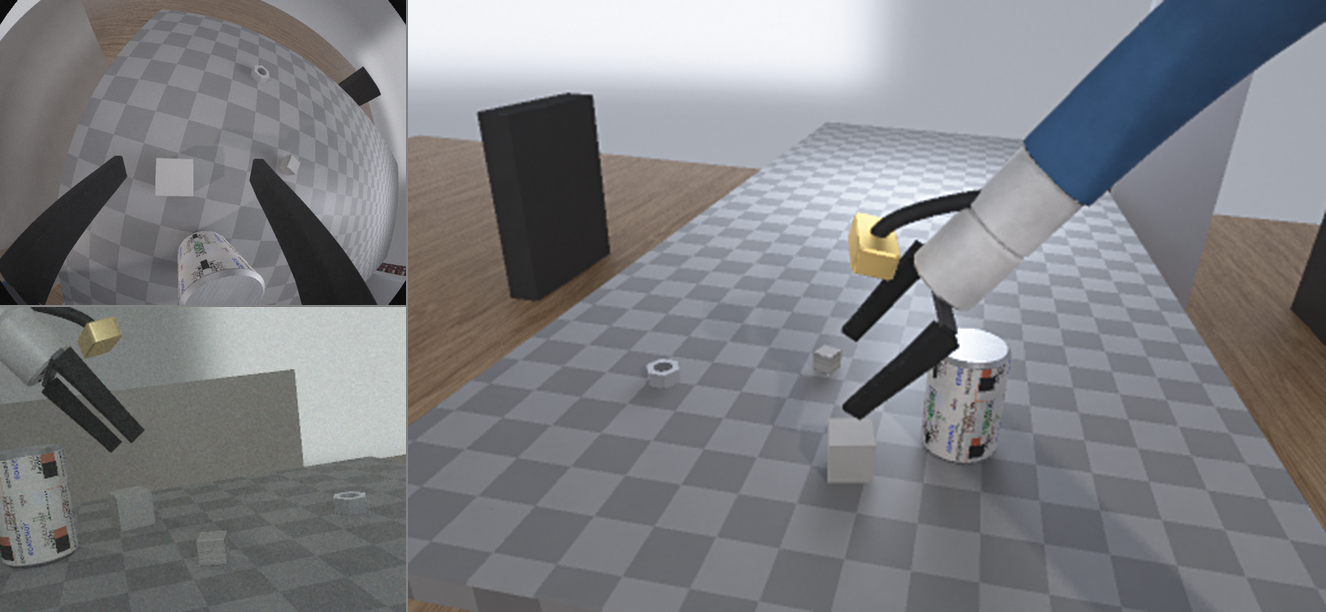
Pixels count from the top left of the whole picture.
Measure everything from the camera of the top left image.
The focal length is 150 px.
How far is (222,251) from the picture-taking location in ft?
0.383

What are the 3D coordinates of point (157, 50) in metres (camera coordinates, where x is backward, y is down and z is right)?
(-0.236, -0.202, -0.089)

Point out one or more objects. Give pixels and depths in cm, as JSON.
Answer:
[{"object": "nut", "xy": [258, 76], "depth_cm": 24.1}, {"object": "cube", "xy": [174, 176], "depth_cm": 15.6}, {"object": "can", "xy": [216, 273], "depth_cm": 8.2}, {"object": "block", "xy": [289, 165], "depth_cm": 20.2}]

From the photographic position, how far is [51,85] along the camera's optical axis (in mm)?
275

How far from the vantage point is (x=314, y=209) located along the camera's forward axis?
0.221m

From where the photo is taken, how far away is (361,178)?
27.4 cm

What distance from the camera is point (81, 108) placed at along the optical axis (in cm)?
48.6

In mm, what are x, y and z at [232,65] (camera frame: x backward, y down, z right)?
(-254, -169, 59)

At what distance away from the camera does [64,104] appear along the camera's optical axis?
372mm

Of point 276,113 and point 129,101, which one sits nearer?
point 129,101

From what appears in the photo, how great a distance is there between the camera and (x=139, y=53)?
9.01 inches

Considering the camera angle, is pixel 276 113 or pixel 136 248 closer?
pixel 136 248

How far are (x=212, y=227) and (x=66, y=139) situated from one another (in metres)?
0.655

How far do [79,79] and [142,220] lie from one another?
61.4 centimetres

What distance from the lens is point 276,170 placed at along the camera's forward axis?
0.223m

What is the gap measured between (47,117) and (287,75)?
739mm

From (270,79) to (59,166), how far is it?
782 mm

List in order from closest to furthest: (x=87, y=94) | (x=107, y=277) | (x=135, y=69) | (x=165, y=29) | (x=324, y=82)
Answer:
1. (x=107, y=277)
2. (x=135, y=69)
3. (x=165, y=29)
4. (x=324, y=82)
5. (x=87, y=94)
